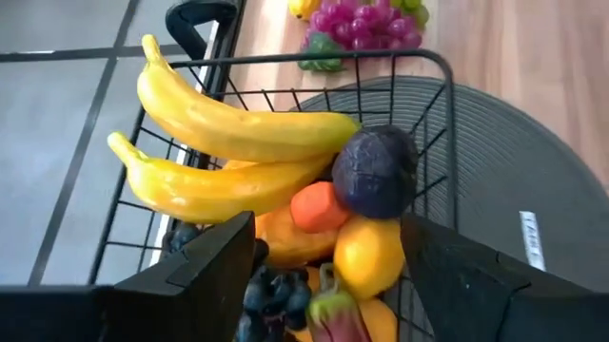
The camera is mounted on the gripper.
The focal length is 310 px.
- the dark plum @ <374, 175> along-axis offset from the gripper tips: 7.7 cm
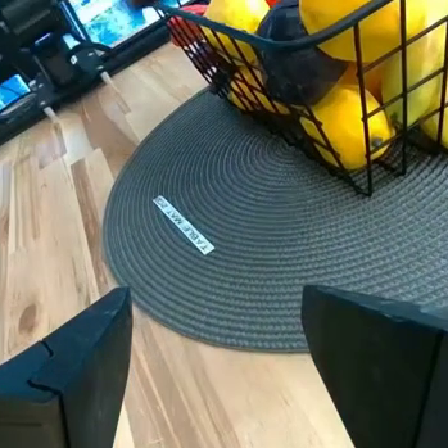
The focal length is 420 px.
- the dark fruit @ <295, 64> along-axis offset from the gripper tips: 16.1 cm
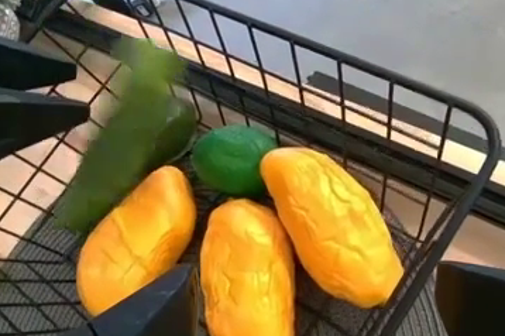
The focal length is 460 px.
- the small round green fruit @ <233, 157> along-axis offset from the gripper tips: 20.6 cm
